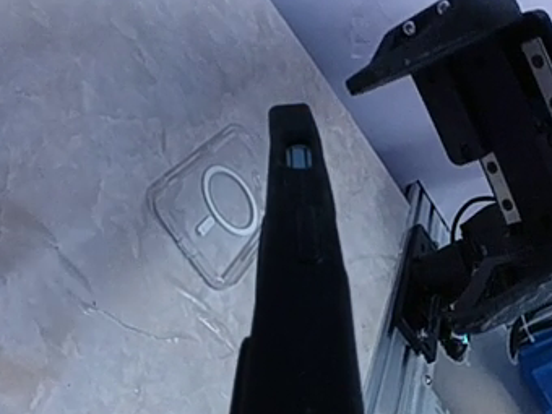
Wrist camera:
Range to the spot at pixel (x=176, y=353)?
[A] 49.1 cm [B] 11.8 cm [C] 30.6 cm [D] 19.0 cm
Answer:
[C] 30.6 cm
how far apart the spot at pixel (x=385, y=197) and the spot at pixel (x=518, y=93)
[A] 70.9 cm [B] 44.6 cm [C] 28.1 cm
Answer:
[B] 44.6 cm
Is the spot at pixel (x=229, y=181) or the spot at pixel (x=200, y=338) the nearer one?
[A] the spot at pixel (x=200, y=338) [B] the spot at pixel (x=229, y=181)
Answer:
[A] the spot at pixel (x=200, y=338)
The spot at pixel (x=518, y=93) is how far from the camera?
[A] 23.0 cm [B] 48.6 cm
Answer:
[A] 23.0 cm
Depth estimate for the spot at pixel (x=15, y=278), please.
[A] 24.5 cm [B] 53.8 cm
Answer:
[A] 24.5 cm
